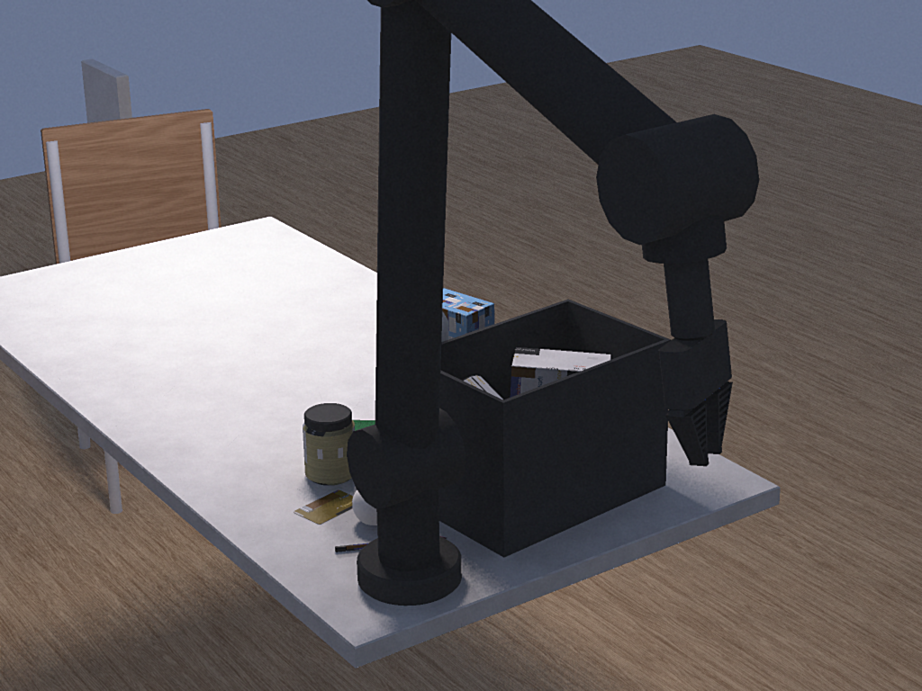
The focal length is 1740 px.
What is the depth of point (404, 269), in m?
1.975
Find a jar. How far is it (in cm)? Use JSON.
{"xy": [327, 443], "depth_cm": 240.4}
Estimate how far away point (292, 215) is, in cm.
620.4
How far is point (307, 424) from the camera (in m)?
2.411
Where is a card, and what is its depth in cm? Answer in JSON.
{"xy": [326, 507], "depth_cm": 237.5}
